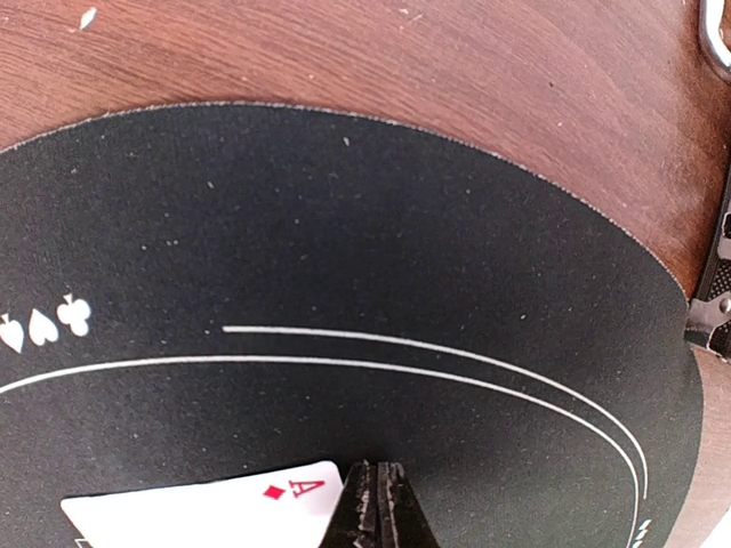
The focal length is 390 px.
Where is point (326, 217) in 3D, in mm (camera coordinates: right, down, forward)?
(-9, -11, 77)

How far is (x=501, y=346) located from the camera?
9.2 centimetres

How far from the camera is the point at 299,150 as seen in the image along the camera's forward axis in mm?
74

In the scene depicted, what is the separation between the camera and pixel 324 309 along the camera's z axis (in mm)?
81

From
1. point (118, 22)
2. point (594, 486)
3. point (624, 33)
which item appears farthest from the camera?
point (594, 486)

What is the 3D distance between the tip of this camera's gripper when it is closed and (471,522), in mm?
43

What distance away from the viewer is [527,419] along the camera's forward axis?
0.327ft

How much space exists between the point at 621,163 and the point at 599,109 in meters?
0.018

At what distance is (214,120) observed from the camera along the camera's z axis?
0.225 ft

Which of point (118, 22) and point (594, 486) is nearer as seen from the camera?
point (118, 22)

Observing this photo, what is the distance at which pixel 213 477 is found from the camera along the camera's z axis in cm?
8.3

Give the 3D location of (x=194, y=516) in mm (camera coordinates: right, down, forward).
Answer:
(-48, 67, 84)

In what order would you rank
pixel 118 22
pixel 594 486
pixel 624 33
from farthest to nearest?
pixel 594 486 → pixel 624 33 → pixel 118 22

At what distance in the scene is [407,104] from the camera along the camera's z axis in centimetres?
7.8

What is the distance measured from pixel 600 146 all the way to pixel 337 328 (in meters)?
0.086

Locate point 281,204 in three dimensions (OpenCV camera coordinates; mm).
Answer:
(-18, -13, 75)

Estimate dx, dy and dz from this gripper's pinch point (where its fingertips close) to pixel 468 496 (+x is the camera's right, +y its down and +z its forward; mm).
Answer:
(28, 14, 10)

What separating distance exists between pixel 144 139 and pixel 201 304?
0.118 ft

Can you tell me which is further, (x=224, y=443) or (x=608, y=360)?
(x=608, y=360)

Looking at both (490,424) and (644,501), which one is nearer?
(490,424)

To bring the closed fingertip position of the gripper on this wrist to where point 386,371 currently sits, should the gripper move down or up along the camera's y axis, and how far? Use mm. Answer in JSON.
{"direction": "up", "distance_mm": 32}

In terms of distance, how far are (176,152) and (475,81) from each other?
0.221 ft

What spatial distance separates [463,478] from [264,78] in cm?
11.5

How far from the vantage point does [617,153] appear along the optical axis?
0.306ft

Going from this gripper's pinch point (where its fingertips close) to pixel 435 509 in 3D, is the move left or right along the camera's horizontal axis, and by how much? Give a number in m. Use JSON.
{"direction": "right", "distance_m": 0.018}

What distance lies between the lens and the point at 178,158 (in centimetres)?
6.9

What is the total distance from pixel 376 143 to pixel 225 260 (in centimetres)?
3.9
